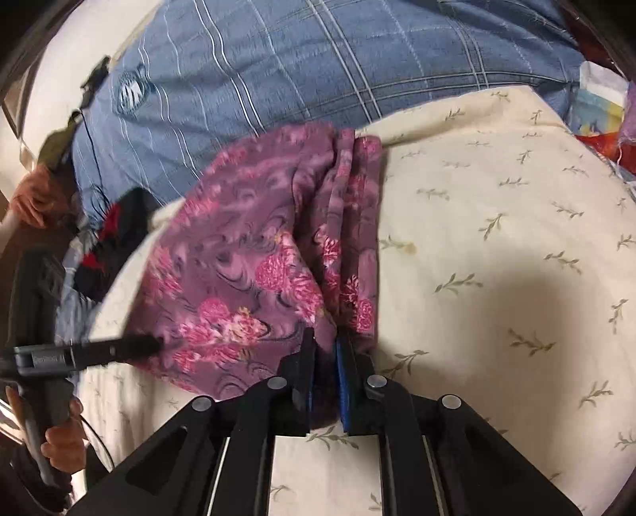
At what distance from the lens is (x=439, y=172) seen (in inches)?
6.61

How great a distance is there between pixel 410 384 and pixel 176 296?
0.653 feet

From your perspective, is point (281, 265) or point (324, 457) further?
point (281, 265)

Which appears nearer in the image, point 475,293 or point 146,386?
point 475,293

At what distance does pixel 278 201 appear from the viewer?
17.3 cm

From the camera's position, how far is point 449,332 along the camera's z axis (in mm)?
104

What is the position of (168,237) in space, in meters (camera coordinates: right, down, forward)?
(-0.169, -0.037, 0.228)

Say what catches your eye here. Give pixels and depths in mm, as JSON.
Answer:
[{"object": "blue plaid shirt", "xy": [301, 68], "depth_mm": 220}]

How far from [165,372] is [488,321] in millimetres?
237

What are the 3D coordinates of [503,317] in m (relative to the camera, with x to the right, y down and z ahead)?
(0.088, 0.023, 0.093)

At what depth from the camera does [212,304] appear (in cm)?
17.0

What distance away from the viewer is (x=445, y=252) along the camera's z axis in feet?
0.427

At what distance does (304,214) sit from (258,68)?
239 mm

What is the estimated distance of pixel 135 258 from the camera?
0.382 meters

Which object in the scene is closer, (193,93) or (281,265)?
(281,265)

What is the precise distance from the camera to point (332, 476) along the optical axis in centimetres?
8.7

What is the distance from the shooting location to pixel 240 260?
166 millimetres

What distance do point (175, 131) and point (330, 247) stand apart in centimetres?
37.1
